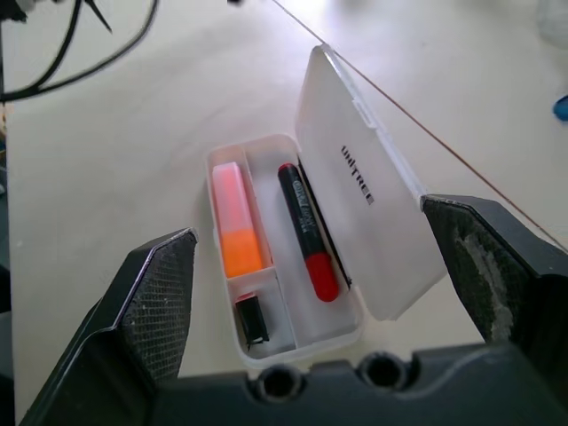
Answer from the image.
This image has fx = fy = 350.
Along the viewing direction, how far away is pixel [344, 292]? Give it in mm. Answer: 253
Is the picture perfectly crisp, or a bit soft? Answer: It's a bit soft, with fine details looking slightly blurry.
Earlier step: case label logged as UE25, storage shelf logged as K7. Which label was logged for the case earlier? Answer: The case label was logged as UE25.
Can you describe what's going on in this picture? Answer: An open white plastic case sits on a pale tabletop between the two dark fingers of a gripper. Inside its compartments are a black-and-red marker, a pink and orange item, and a small dark object. Some black cable shows at the upper left, and a thin brown line runs diagonally across the surface.
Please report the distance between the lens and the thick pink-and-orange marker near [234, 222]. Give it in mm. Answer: 277
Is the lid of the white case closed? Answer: No, the lid is standing open.
